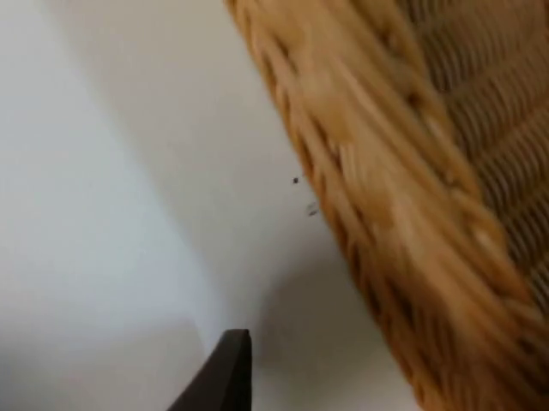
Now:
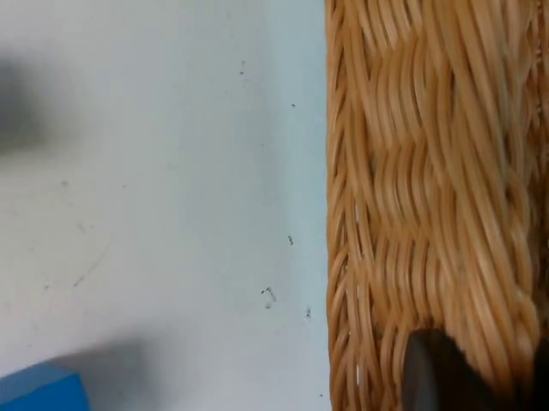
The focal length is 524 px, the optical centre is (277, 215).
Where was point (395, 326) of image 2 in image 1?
moved
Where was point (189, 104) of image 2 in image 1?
out of view
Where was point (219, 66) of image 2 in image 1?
out of view
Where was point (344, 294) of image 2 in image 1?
moved
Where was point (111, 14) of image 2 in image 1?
out of view
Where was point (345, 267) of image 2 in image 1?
moved
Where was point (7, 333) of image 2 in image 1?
out of view
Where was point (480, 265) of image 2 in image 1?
moved
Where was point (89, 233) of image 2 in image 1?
out of view
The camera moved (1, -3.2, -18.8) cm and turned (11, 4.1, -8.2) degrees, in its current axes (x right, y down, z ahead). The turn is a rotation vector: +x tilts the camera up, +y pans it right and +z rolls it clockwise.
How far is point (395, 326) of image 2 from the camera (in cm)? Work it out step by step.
Match in image 1: it moved, so can't triangulate
Depth by eye ≈ 12.7 cm
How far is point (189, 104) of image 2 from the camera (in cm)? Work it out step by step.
Match in image 1: out of view, so can't triangulate
Depth by eye ≈ 33.4 cm
